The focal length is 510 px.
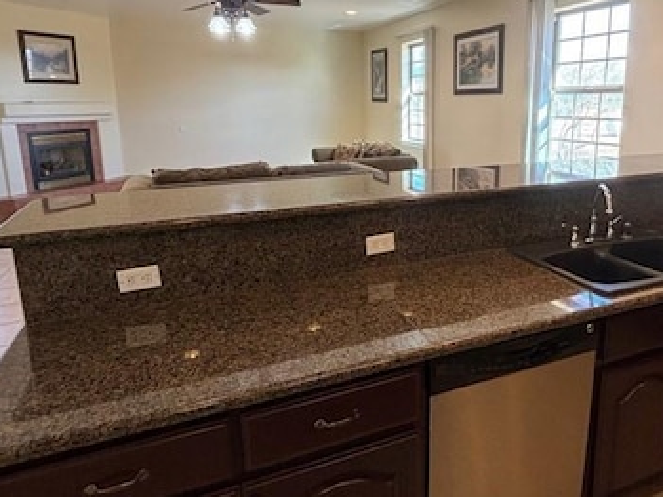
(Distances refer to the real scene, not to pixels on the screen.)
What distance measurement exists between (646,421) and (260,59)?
719 centimetres

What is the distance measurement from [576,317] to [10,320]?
370 cm

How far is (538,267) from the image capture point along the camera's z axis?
1.72 metres

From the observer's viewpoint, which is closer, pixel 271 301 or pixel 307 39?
pixel 271 301

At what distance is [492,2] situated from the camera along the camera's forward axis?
15.2 ft

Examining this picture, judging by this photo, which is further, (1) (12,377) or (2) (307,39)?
(2) (307,39)

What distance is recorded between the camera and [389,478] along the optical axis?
1360 mm

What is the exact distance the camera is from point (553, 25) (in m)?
3.96

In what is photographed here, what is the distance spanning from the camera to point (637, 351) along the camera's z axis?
152 centimetres

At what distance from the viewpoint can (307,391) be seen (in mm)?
1207

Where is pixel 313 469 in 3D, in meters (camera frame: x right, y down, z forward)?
(-0.03, 0.51, 1.28)

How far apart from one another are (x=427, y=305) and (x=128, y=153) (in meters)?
6.78

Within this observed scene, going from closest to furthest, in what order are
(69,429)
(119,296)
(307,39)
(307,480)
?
(69,429)
(307,480)
(119,296)
(307,39)

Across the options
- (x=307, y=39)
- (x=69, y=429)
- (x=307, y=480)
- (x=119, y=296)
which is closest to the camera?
(x=69, y=429)

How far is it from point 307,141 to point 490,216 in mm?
6572

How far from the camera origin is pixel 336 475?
1.30 meters

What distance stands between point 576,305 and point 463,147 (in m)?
4.30

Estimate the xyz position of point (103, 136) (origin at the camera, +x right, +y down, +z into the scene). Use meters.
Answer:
(-2.87, -1.51, 7.03)

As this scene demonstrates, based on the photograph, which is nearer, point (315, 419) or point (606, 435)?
point (315, 419)

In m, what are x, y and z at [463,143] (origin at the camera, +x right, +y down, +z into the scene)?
(1.50, -1.18, 5.41)

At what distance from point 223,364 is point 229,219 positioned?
459mm

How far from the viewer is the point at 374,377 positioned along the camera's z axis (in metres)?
1.26

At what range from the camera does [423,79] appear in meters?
6.09
